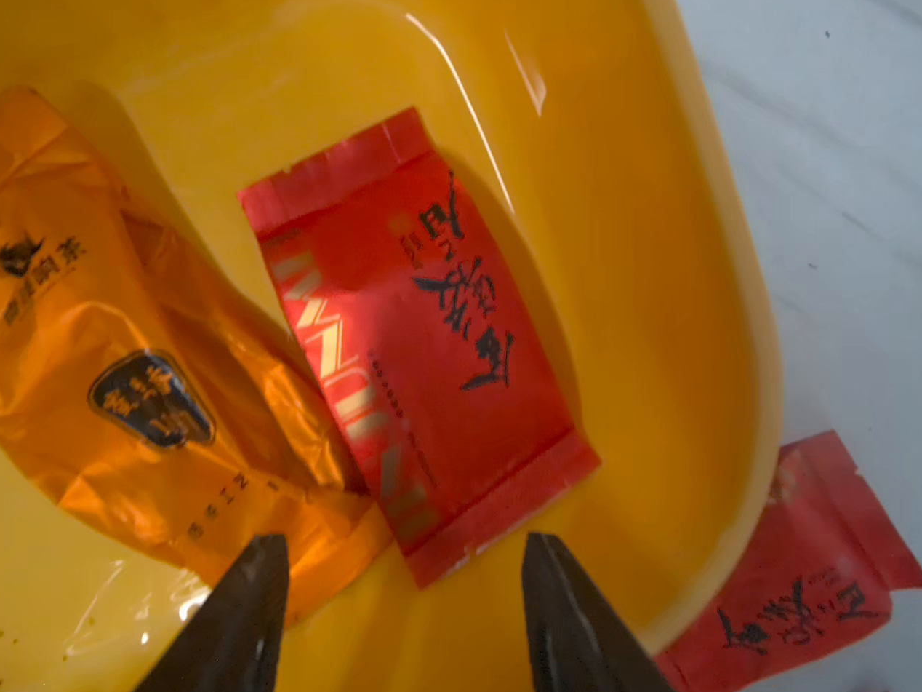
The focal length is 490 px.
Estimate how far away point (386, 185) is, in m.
0.124
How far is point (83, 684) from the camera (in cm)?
14.5
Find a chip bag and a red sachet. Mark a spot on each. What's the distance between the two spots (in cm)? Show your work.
Chip bag: at (134, 388), depth ≈ 11.2 cm
Red sachet: at (411, 324), depth ≈ 11.9 cm
Difference across the image ≈ 6.5 cm
Depth difference = 11.9 - 11.2 = 0.7 cm
Total distance = sqrt(difference across the image^2 + depth difference^2) = sqrt(6.5^2 + 0.7^2) = 6.5 cm
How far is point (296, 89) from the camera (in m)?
0.145
